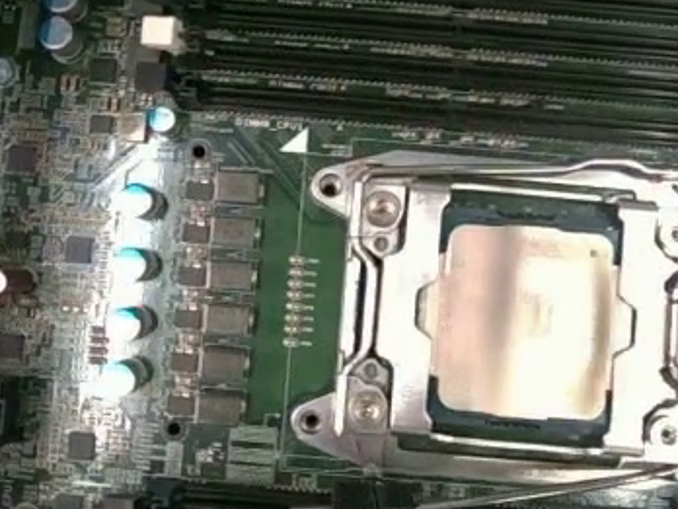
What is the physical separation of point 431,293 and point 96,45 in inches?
3.94

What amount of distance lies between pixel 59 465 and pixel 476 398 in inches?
3.87

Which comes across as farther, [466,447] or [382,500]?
[466,447]

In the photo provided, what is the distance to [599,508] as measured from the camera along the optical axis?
7.21 inches

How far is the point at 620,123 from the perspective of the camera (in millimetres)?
185

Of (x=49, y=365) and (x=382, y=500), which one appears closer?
(x=382, y=500)

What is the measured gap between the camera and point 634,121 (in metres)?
0.18

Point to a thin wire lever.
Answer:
[564,490]

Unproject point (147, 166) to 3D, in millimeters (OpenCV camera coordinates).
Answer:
(-46, -21, 184)

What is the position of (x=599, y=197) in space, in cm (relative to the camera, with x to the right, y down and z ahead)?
(6.1, -1.3, 18.2)

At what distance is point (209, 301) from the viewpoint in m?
0.18

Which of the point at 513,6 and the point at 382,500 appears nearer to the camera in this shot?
the point at 382,500

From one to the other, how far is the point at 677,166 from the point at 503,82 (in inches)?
1.82

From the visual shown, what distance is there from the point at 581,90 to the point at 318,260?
0.247ft

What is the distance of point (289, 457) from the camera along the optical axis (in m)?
0.18

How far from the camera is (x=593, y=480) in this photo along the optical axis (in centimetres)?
18.3

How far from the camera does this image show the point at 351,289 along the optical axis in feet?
0.59

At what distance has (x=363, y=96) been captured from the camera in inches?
7.25
